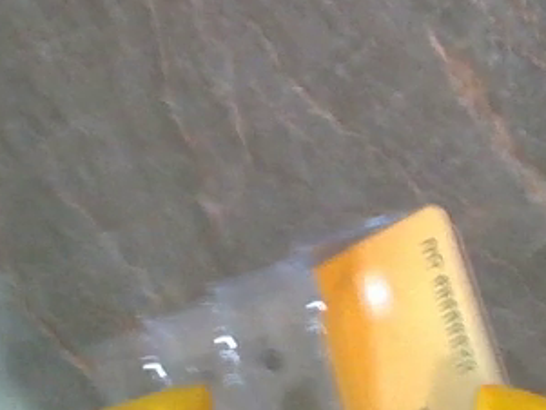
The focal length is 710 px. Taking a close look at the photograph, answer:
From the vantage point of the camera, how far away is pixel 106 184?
26.5 cm

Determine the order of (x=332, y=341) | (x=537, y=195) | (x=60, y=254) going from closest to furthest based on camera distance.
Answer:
(x=332, y=341) → (x=537, y=195) → (x=60, y=254)

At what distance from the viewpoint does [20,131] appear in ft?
0.903

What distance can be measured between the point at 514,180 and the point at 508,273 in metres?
0.033

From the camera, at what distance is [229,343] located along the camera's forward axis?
24.6 cm

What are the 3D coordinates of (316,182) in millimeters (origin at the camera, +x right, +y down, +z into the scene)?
(16, -8, 253)

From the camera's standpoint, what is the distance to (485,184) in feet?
0.798

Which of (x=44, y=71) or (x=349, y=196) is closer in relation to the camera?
(x=349, y=196)

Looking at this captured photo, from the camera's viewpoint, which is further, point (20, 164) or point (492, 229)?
point (20, 164)

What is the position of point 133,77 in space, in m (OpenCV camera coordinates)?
(-0.053, -0.049, 0.273)

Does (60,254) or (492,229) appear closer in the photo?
(492,229)

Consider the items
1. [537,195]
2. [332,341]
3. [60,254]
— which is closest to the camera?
[332,341]

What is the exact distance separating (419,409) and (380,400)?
0.014 m

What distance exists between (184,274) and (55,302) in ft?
0.152

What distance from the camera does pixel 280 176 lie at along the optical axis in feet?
0.839

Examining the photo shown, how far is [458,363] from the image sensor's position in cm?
12.7

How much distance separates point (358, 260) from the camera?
0.495 feet

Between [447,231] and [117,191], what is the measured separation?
0.163 metres

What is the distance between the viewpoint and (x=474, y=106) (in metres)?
0.250

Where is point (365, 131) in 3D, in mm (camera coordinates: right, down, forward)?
(34, -27, 254)

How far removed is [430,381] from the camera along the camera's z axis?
13.5cm

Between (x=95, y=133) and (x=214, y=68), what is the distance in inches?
1.99

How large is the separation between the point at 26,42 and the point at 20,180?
2.20 inches
